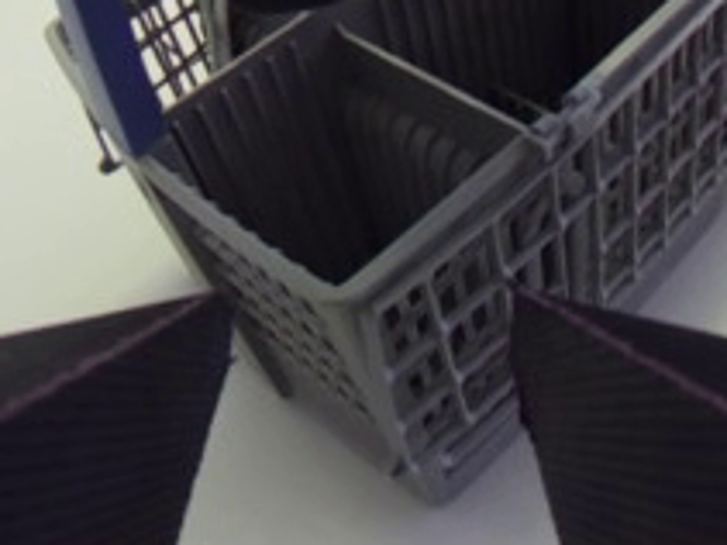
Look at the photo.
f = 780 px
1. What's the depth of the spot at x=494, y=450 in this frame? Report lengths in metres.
The camera is 0.227 metres from the spot at x=494, y=450.
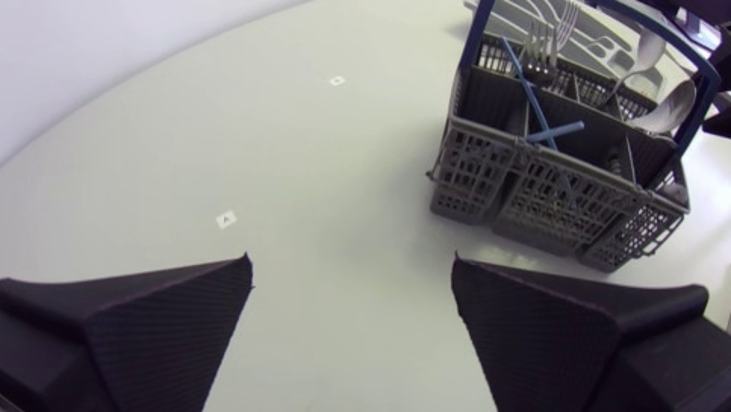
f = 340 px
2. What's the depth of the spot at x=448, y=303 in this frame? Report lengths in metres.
The camera is 0.271 metres from the spot at x=448, y=303.
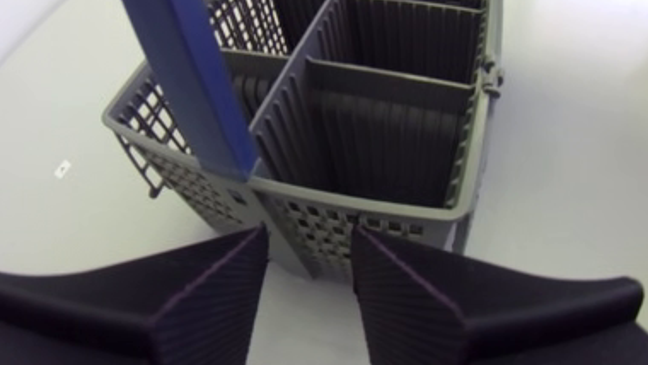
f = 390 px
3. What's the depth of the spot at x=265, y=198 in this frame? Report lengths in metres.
The camera is 0.124 metres from the spot at x=265, y=198.
